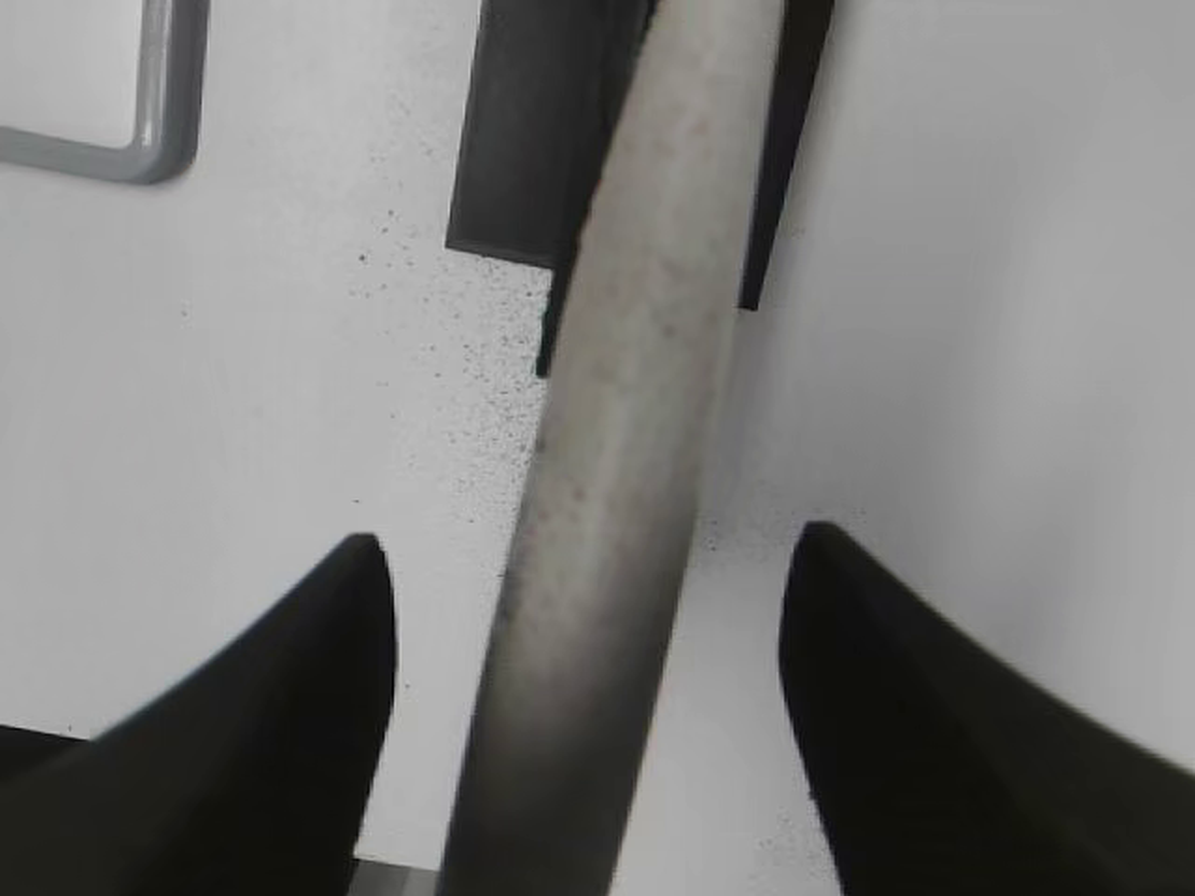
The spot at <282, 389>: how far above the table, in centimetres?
0

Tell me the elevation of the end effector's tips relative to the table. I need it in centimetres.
12

